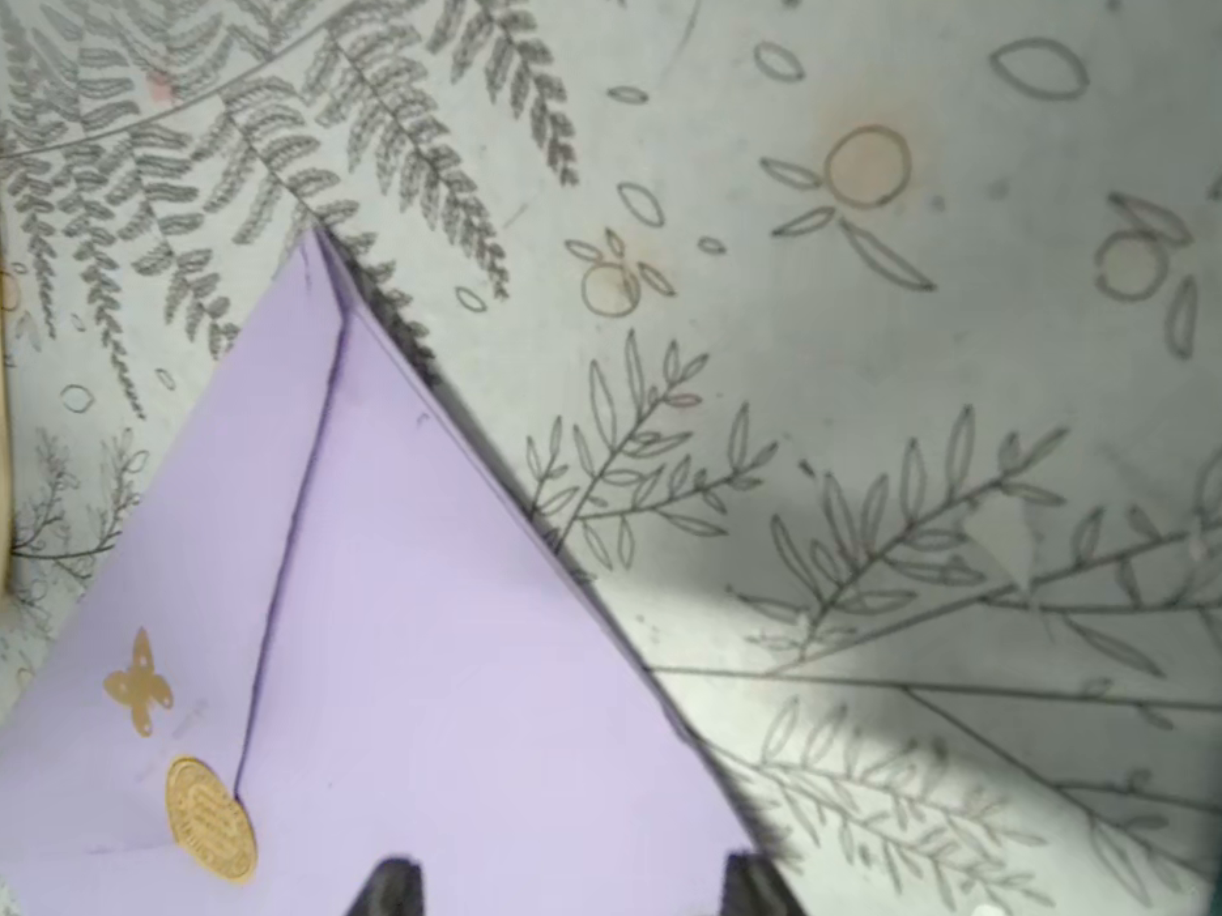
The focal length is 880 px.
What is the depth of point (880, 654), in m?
0.10
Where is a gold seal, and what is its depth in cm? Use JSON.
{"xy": [212, 825], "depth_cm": 18.7}
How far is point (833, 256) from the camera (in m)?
0.10
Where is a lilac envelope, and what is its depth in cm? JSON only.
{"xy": [421, 711], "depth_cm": 14.6}
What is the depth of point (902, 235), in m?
0.09
